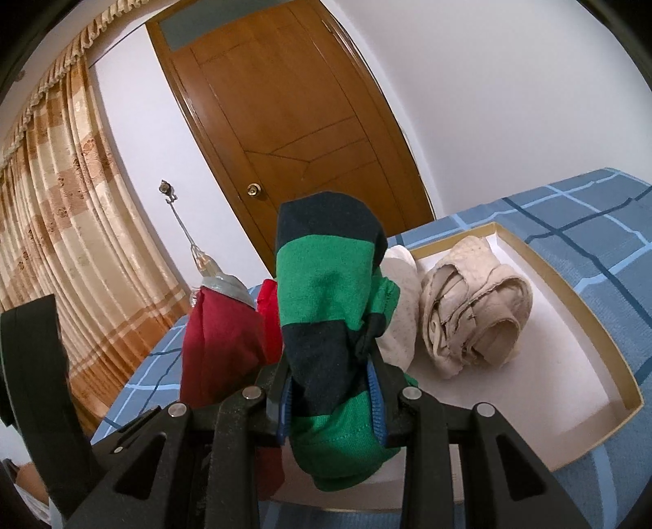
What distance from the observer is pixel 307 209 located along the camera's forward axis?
0.111 metres

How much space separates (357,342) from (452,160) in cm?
112.6

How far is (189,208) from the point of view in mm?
1041

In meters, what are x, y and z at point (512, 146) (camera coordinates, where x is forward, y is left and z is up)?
(0.540, -0.579, 0.420)

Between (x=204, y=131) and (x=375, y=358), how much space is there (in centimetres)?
124.8

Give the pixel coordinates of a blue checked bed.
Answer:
[570, 219]

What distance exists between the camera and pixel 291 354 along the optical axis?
91 millimetres

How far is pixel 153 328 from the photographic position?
1.108m

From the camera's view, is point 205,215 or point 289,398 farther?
point 205,215

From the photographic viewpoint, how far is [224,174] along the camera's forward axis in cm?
101.3

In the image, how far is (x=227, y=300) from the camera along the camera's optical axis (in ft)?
0.540

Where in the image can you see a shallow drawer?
[602,346]

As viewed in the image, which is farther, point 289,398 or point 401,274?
point 401,274

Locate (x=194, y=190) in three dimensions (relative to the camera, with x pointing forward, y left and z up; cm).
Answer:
(101.4, 63.6, 42.7)

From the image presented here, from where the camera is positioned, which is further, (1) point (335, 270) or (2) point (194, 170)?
(2) point (194, 170)

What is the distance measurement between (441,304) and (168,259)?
130.0 centimetres

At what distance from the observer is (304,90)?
0.919m

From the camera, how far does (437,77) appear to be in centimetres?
64.9

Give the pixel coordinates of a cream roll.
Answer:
(401,309)

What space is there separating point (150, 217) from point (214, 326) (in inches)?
49.00

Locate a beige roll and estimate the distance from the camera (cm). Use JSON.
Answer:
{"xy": [472, 313], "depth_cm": 13.0}
